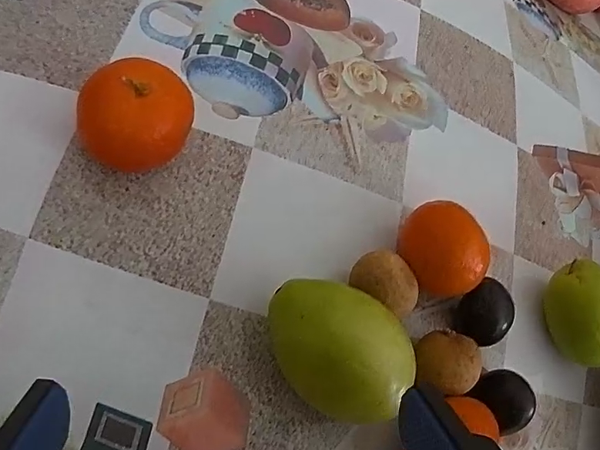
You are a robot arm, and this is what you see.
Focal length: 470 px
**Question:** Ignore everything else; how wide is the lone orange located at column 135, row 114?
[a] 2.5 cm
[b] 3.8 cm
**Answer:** b

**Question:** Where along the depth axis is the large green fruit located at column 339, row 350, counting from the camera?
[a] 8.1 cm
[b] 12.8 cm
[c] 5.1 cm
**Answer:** b

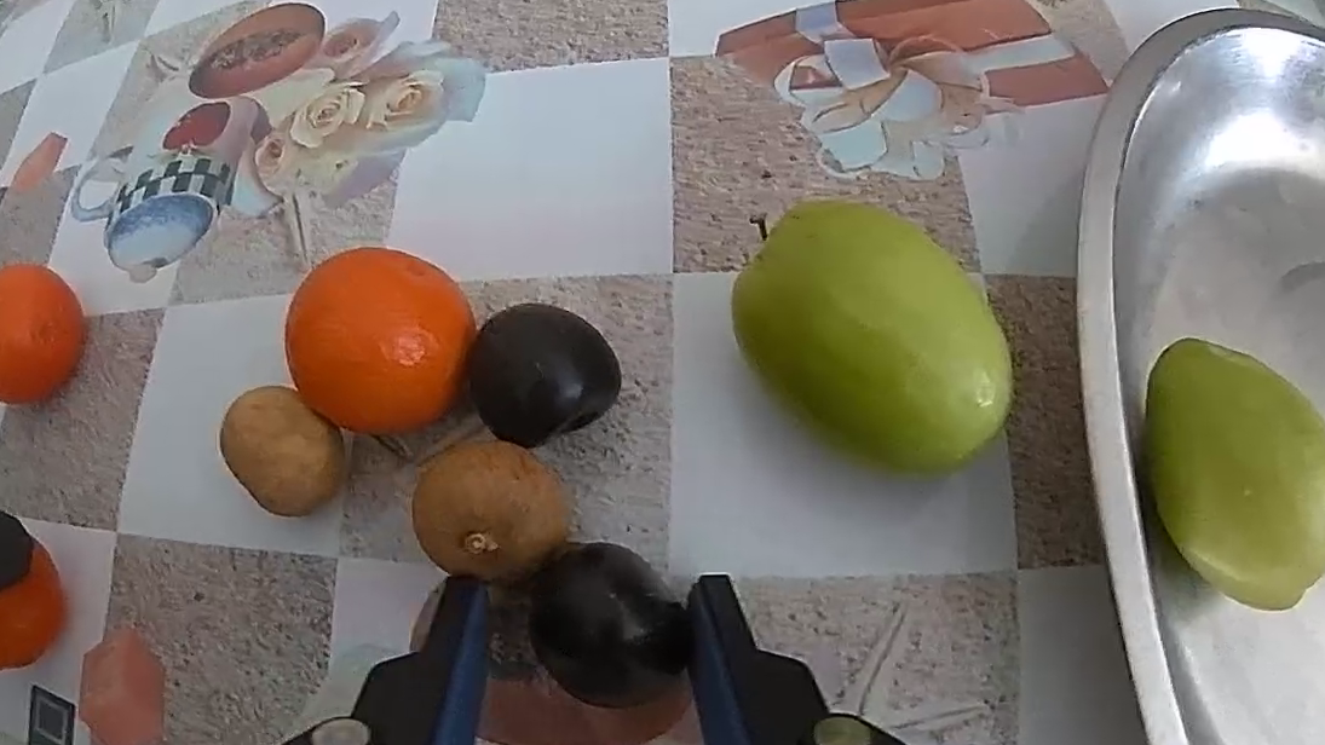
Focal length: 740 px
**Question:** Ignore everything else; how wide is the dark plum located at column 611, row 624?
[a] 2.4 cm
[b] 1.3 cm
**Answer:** a

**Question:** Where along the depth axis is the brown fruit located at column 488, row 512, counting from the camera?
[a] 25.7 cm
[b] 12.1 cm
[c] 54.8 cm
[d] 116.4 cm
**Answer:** b

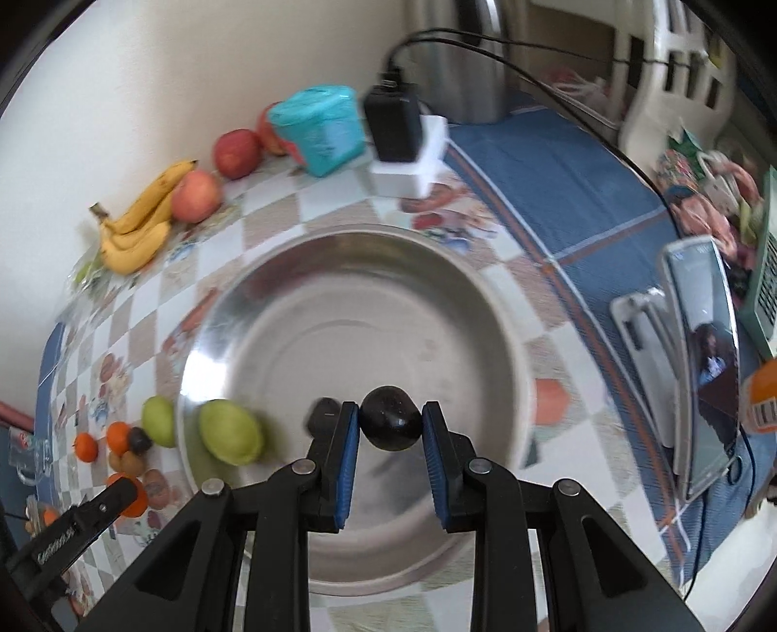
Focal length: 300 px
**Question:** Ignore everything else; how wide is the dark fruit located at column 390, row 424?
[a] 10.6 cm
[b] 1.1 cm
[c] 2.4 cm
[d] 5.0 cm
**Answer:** c

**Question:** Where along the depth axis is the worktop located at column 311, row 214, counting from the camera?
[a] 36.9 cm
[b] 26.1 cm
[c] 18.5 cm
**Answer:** b

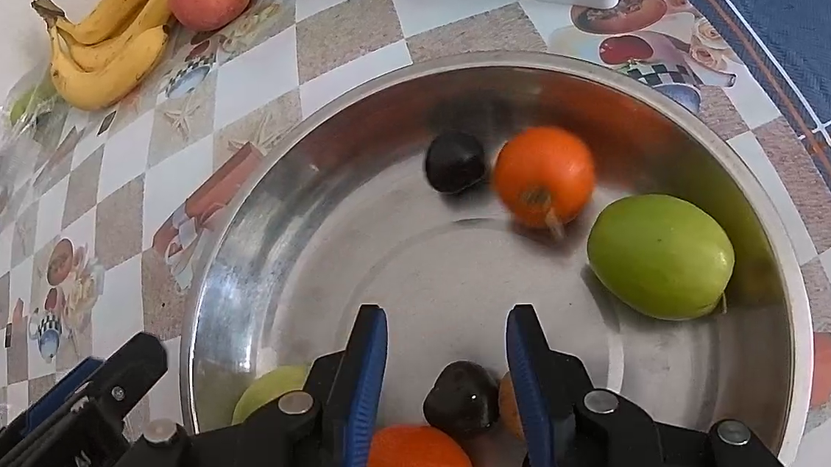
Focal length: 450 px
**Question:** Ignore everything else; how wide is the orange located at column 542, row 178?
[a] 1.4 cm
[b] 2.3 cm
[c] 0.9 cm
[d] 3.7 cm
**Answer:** d

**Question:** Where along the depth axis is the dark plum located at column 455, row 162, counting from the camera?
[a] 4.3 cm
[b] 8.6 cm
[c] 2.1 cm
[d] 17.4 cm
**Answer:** d

